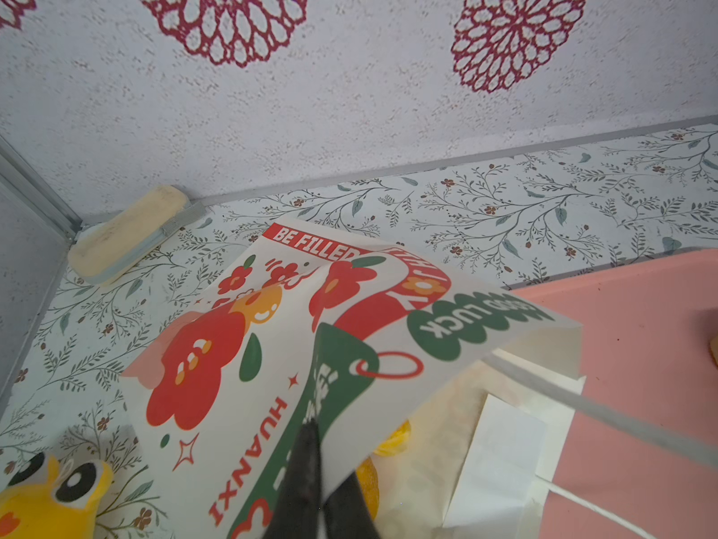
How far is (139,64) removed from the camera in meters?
0.348

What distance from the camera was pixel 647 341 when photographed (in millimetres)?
361

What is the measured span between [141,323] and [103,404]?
0.094 meters

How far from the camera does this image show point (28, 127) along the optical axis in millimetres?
364

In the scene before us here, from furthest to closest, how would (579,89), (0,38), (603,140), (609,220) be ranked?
(603,140), (579,89), (609,220), (0,38)

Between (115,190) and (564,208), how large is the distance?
70.2cm

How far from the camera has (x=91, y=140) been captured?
0.398 metres

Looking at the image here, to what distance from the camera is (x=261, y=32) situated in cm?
35.9

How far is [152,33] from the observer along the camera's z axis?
0.330 m

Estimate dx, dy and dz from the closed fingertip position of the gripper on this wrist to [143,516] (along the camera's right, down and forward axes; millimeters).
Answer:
(-187, 166, 166)

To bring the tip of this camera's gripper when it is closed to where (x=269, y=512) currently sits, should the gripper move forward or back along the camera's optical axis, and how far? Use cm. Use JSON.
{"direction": "back", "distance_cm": 3.2}

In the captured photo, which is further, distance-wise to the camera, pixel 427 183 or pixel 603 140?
pixel 603 140

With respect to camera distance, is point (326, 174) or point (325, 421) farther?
point (326, 174)

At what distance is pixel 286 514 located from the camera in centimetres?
6.3

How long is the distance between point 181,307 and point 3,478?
0.757 feet

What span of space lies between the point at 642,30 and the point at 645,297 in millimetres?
359

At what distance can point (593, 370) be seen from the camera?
342mm

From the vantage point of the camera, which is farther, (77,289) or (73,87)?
(77,289)

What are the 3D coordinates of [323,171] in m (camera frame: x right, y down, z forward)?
(-0.067, -0.161, 0.524)

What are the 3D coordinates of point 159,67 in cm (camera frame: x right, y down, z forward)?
(-25.6, -24.4, 35.6)

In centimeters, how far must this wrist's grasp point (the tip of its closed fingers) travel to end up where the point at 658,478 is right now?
35.1

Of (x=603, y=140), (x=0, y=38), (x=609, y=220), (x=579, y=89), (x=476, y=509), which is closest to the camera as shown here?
(x=476, y=509)

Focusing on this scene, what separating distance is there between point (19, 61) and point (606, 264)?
2.474 feet

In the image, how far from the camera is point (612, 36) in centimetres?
47.5

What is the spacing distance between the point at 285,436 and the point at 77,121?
518 mm

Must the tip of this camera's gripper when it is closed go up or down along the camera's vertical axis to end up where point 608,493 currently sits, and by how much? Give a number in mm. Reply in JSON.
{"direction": "down", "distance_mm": 125}

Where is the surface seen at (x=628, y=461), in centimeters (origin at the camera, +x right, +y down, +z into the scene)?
(23.1, 15.6, 30.1)
